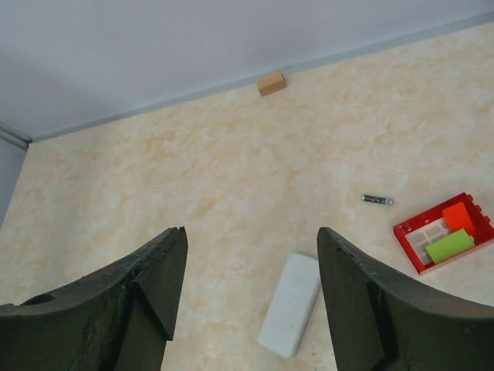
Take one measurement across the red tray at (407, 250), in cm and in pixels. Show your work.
Real span: about 9.9 cm
Edge pixels: (405, 251), (482, 213)
Span in the image = sqrt((482 - 405)^2 + (251 - 213)^2) = 86 px
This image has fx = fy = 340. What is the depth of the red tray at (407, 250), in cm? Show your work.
Distance from the camera = focal length * real span / span in the image = 340 * 9.9 / 86 = 39.1 cm
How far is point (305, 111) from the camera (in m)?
0.592
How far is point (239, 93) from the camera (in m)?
0.669
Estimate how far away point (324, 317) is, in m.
0.446
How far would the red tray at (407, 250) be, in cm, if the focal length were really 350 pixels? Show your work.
Distance from the camera = focal length * real span / span in the image = 350 * 9.9 / 86 = 40.3 cm
